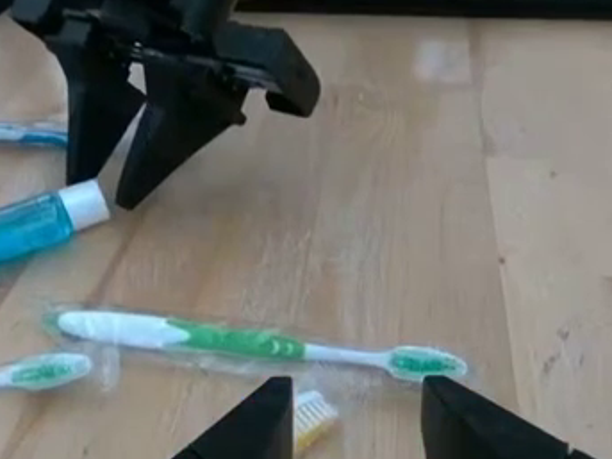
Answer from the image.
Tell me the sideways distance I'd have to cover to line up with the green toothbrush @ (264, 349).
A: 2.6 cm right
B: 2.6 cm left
B
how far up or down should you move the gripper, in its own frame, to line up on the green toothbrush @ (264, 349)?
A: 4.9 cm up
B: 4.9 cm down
B
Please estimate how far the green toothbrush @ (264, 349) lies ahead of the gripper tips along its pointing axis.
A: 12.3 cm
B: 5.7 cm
A
